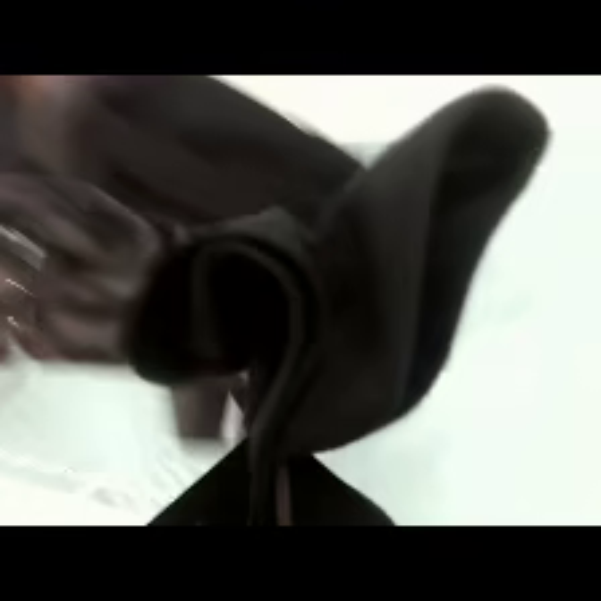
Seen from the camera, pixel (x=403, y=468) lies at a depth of 391 mm.
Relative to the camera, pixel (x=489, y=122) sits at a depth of 345 mm.
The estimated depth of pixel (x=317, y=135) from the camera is 393 mm.
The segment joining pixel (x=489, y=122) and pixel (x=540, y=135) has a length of 28 mm.
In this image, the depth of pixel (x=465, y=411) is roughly 371 mm.
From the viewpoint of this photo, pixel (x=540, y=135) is 339 mm away.
